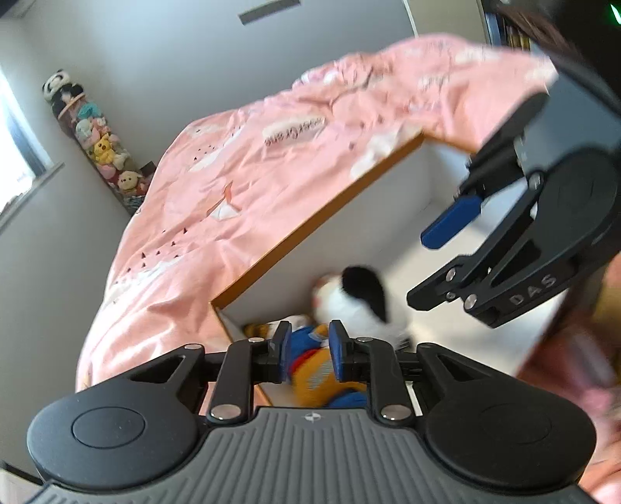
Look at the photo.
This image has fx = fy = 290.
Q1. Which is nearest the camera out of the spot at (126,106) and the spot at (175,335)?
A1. spot at (175,335)

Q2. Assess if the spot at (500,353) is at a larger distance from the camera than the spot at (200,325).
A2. No.

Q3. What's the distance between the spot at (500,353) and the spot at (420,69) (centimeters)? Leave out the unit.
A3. 96.9

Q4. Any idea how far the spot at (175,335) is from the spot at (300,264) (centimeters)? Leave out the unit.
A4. 14.6

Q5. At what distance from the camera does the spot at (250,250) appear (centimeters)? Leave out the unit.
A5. 38.3

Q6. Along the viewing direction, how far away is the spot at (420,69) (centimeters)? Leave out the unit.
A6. 79.9

